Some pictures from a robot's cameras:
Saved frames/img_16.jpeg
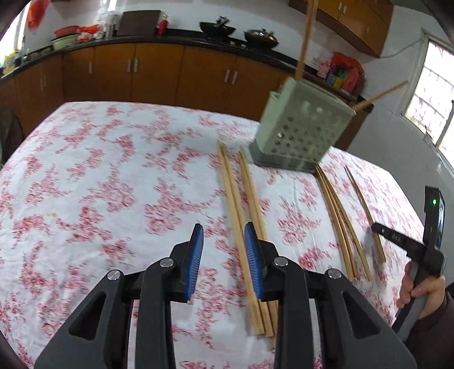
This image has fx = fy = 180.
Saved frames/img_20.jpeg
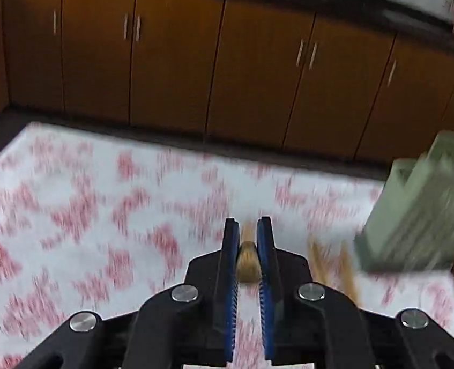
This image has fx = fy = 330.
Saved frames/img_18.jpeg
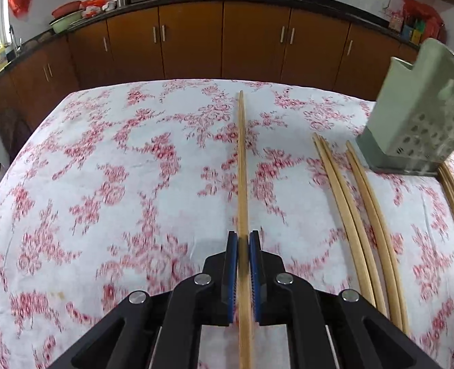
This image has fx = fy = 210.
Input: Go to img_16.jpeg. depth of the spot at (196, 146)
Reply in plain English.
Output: That's 0.26 metres.
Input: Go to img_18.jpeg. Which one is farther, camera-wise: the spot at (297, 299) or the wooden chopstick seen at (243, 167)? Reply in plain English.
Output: The wooden chopstick seen at (243, 167) sits farther back.
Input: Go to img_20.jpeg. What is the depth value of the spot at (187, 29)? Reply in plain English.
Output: 1.23 metres from the camera.
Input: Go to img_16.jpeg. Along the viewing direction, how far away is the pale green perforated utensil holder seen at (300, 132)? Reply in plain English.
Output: 0.23 metres.
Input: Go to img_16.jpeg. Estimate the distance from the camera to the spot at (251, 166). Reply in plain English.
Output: 0.26 metres, roughly.
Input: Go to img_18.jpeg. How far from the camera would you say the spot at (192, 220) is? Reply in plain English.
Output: I'd say 0.14 metres.
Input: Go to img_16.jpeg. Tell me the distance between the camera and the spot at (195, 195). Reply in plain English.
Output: Roughly 0.20 metres.
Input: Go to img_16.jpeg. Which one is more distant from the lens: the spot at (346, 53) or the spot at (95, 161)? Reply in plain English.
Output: It's the spot at (346, 53).
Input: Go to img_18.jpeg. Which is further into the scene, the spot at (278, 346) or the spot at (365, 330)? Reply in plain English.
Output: The spot at (278, 346) lies farther out.
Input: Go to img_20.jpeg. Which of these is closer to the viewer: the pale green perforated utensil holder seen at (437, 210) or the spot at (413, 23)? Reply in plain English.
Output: That's the pale green perforated utensil holder seen at (437, 210).
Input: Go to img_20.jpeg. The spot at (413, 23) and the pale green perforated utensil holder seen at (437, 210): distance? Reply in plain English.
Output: Looks like 1.61 metres.
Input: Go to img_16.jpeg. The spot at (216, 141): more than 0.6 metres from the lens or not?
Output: no
